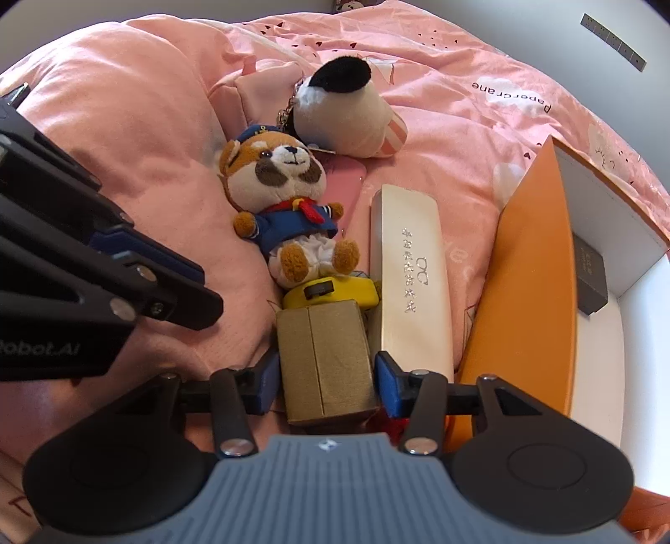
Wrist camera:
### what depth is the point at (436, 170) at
29.0 cm

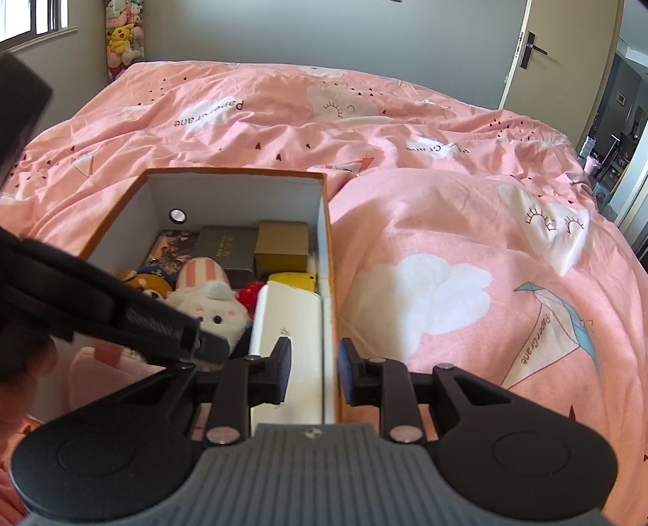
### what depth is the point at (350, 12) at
136.7 cm

